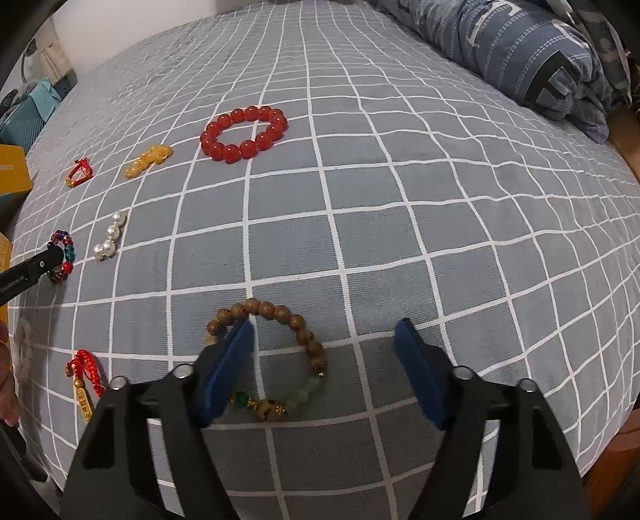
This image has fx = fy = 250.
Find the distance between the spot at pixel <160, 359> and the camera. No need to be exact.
10 cm

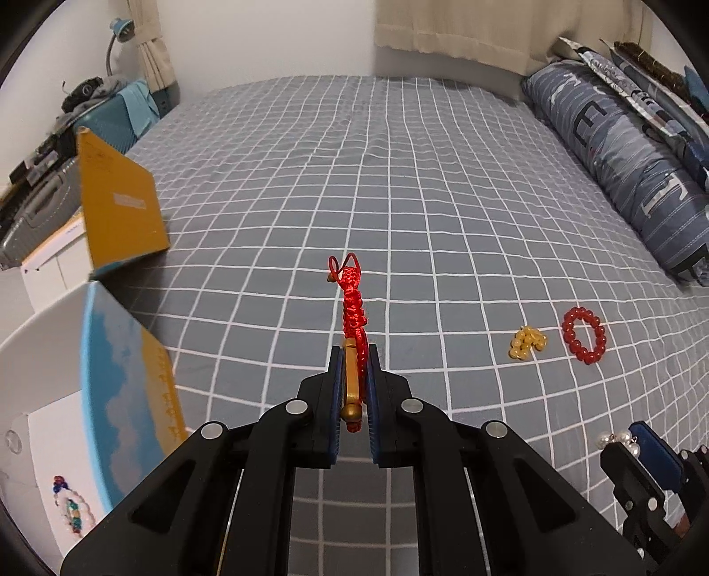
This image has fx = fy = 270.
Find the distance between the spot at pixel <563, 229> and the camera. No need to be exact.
35 cm

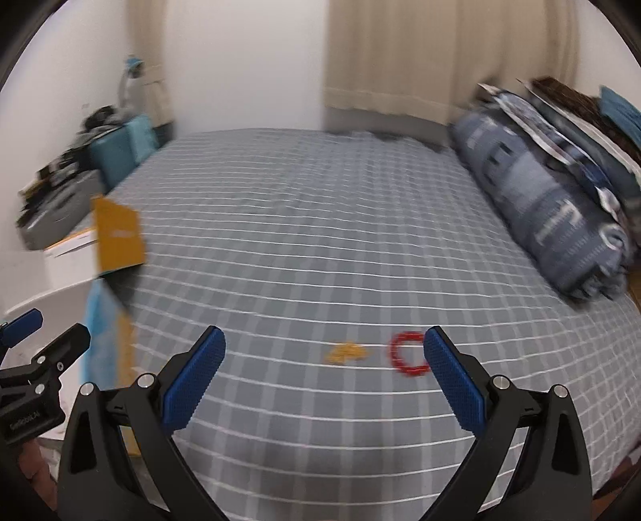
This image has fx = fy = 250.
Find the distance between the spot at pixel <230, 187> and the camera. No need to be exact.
70 cm

